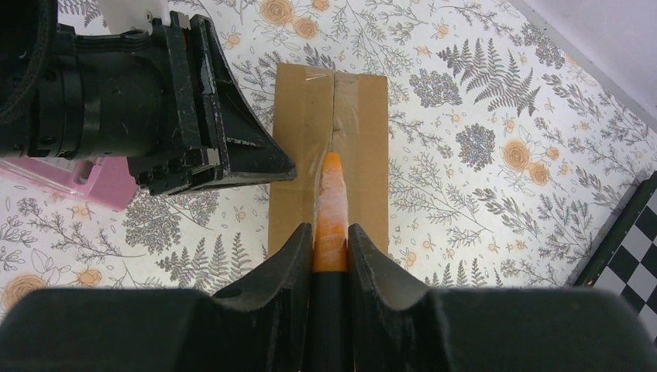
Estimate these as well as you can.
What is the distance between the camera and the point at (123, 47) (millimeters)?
approximately 172 millimeters
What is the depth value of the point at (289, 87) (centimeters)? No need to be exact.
approximately 27 centimeters
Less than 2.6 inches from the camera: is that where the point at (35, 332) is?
yes
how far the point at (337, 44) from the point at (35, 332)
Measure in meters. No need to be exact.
approximately 0.43 meters
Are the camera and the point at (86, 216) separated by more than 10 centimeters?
yes
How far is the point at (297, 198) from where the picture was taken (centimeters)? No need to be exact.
approximately 26 centimeters
